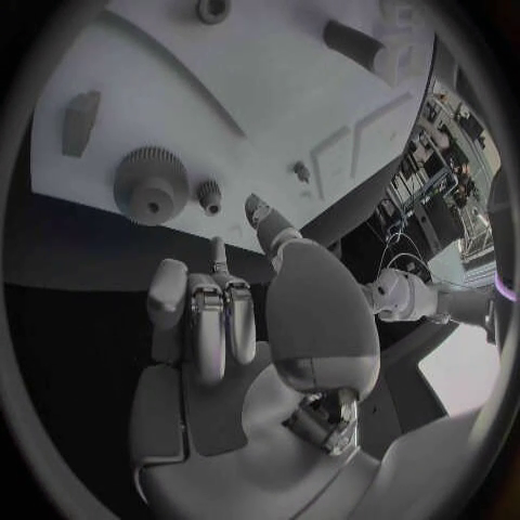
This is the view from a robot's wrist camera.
Is the small toothed gear @ 210,195 thinner than 30 mm across? -> yes
Is the grey toothed gear @ 151,186 at a smaller or larger distance from the camera than the small toothed gear @ 210,195? Say closer or farther. -> closer
which way must the grey toothed gear @ 151,186 travel sideways to end up centred in the photo? -> right
